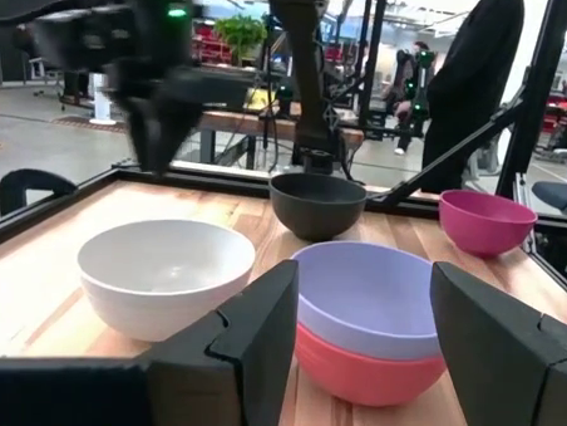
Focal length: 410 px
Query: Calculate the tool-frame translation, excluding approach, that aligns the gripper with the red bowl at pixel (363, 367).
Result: right by 7 millimeters / down by 126 millimeters
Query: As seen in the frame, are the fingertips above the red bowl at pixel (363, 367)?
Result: yes
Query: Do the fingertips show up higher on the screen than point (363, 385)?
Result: yes
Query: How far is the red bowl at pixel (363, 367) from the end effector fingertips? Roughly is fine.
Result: 169 millimeters
